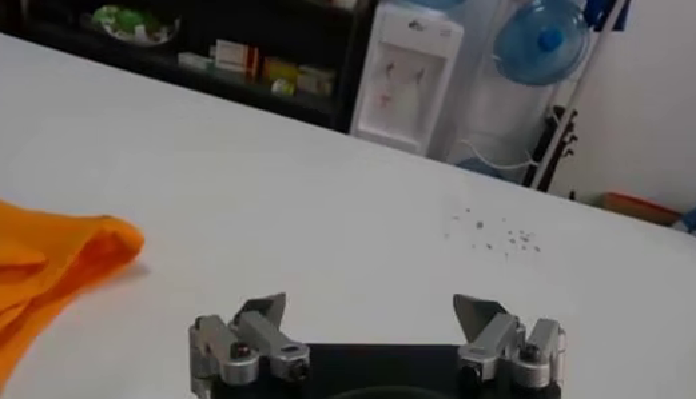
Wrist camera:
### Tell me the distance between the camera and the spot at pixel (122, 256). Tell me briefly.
0.34 m, roughly.

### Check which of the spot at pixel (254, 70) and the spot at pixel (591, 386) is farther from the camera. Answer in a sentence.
The spot at pixel (254, 70) is farther.

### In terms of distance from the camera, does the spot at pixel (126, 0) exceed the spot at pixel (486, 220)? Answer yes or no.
yes

